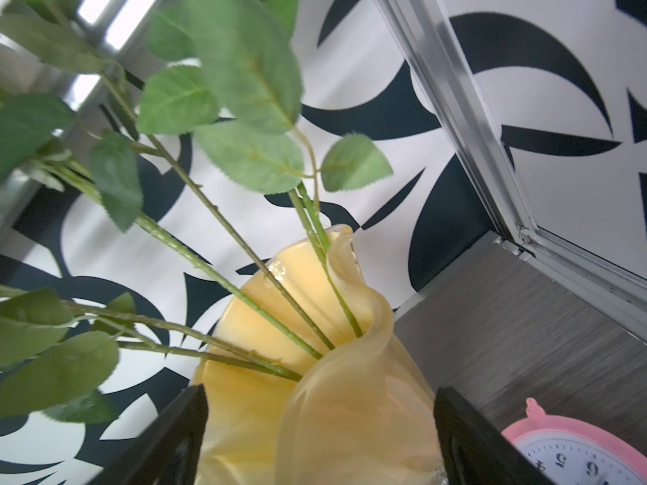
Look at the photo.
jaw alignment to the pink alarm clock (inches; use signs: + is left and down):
[-6.5, +4.3]
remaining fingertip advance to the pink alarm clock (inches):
1.6
